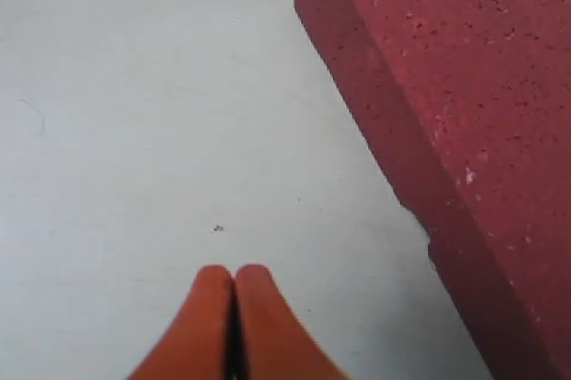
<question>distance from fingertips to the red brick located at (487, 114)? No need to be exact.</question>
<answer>Approximately 13 cm.</answer>
